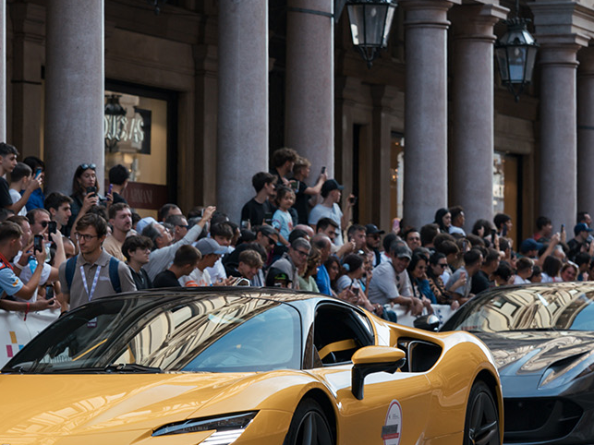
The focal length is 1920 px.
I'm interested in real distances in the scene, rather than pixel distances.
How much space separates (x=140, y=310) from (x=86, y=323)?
0.96ft

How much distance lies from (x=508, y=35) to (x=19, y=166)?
1514cm

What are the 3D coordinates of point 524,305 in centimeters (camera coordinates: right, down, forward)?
(180, 66, 1524)

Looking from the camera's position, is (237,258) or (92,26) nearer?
(237,258)

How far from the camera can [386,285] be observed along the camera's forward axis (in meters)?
18.4

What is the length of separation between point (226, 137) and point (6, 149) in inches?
245

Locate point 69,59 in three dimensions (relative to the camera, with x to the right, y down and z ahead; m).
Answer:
(-2.24, -1.61, 19.05)

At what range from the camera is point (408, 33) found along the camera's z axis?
89.3 ft

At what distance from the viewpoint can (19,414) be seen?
8.78 metres

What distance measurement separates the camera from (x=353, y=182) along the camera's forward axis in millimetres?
38920

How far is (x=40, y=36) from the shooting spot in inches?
1105

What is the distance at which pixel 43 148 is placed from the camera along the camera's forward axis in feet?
91.2

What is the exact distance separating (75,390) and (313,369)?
1248 millimetres

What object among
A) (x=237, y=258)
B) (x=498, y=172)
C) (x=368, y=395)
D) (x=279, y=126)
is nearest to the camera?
(x=368, y=395)

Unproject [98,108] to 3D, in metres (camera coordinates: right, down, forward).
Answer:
(-1.97, -1.13, 19.16)

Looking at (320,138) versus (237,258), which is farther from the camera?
(320,138)

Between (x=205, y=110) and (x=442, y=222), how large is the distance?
405 inches

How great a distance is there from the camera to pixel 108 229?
13.7 m

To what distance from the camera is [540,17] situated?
32.3 meters

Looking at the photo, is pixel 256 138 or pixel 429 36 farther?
pixel 429 36

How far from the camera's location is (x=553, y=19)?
32.1 metres

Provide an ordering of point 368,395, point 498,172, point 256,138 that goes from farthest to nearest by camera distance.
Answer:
point 498,172
point 256,138
point 368,395

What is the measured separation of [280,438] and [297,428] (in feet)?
0.65
